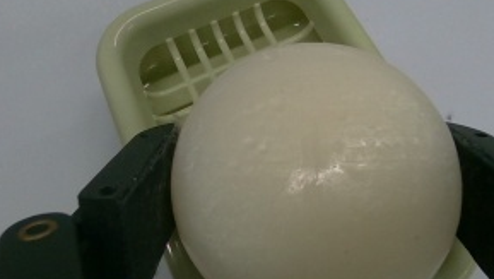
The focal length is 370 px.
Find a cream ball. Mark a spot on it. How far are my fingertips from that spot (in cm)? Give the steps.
Where the fingertips would meet: pixel (300, 149), depth: about 11.4 cm
Cream ball: pixel (317, 189), depth: about 7.0 cm
Forward = object depth - fingertip depth = 7.0 - 11.4 = -4.4 cm
Right of the fingertips: about -0.1 cm
Down from the fingertips: about 0.4 cm
Distance = sqrt(forward^2 + right^2 + down^2) = sqrt((-4.4)^2 + (-0.1)^2 + 0.4^2) = 4.4 cm
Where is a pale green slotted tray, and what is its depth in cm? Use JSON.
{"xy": [272, 4], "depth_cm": 14.2}
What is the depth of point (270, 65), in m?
0.083
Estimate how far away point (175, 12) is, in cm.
12.8
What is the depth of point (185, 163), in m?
0.078
